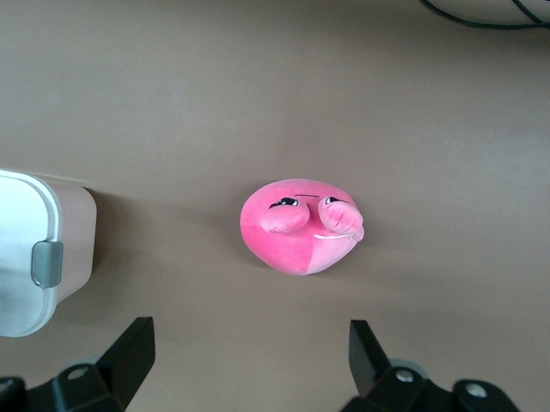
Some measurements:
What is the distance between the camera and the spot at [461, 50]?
That's 0.546 metres.
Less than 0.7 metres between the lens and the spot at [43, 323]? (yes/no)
yes
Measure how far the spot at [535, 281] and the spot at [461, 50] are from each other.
0.420 metres or so.
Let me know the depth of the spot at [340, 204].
I'd say 0.403 metres.
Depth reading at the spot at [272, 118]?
Its depth is about 0.573 metres.
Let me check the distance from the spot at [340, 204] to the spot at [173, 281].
0.367 metres or so.
